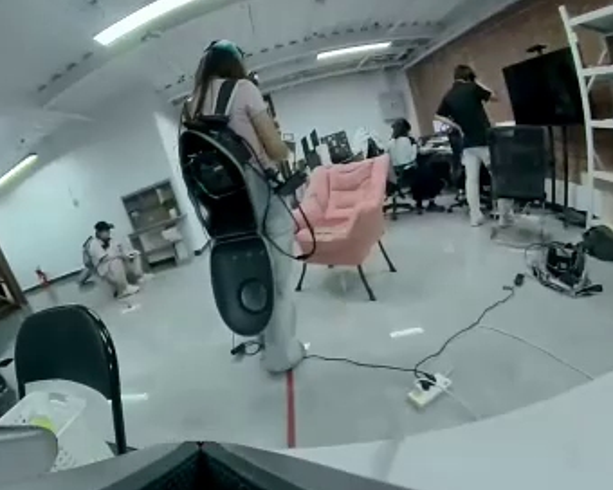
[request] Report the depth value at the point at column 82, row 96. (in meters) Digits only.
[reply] 2.851
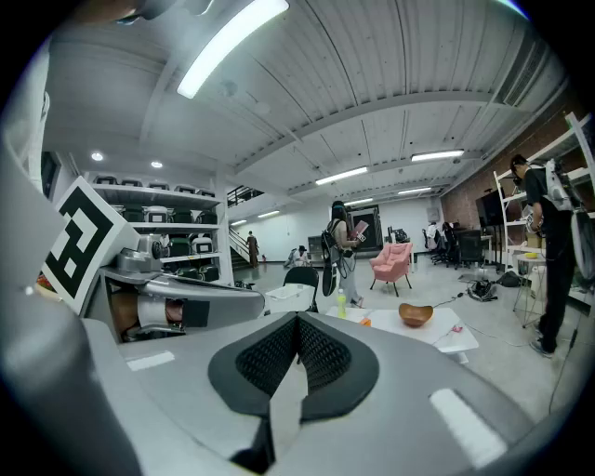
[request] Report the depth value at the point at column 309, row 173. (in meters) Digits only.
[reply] 3.503
